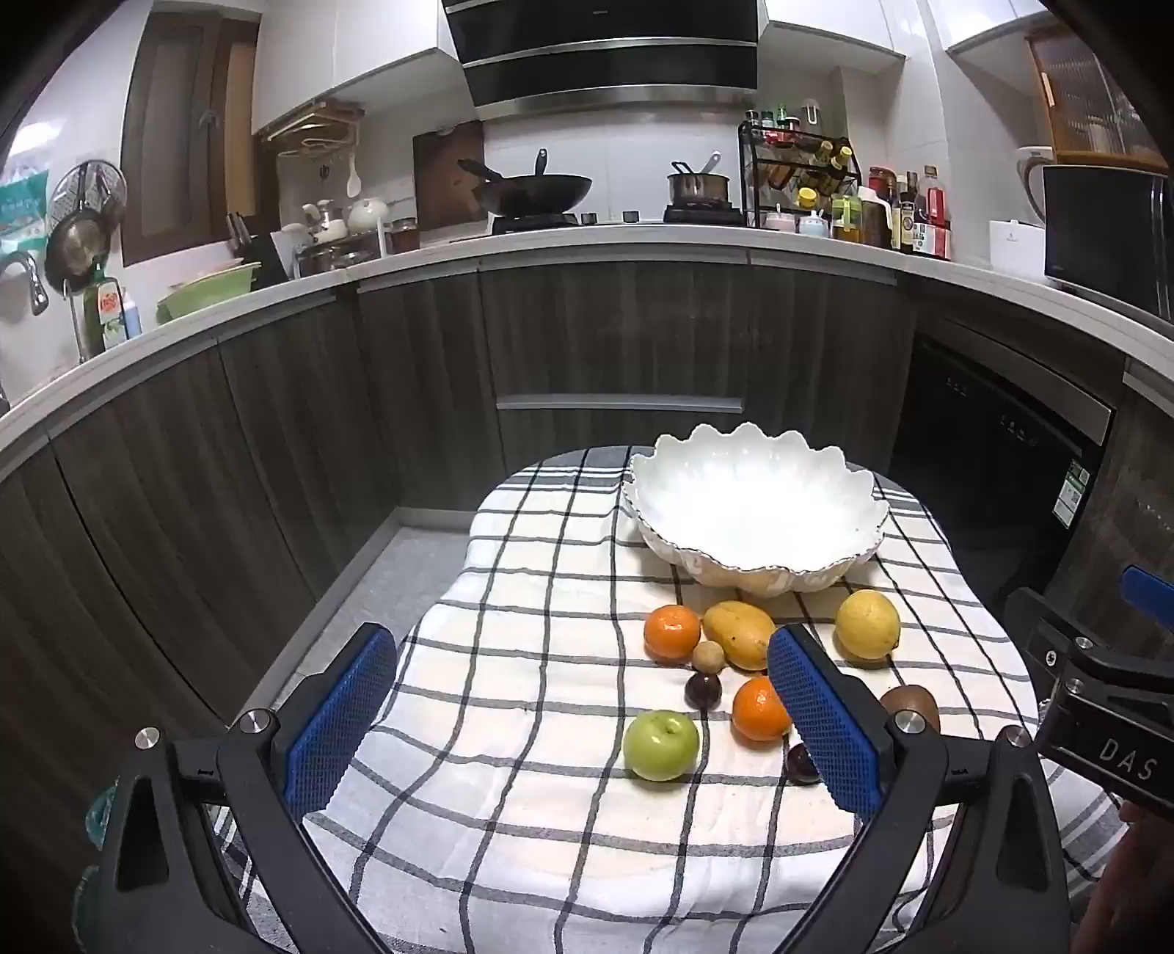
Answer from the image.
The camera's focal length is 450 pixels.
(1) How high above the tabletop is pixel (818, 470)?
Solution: 4.8 cm
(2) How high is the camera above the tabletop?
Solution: 29.0 cm
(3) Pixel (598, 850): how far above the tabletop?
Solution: 0.0 cm
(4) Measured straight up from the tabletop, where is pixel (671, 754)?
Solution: 3.9 cm
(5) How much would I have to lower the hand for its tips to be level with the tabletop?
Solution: 19.3 cm
